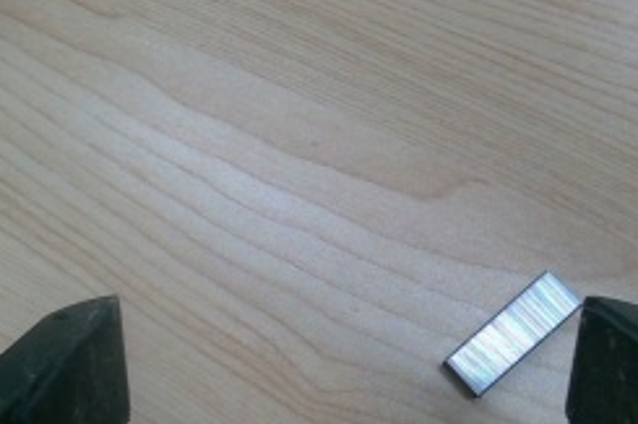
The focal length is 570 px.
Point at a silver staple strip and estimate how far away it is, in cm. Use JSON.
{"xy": [548, 303], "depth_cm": 14.5}
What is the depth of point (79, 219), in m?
0.179
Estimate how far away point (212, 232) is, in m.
0.171
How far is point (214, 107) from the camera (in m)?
0.181
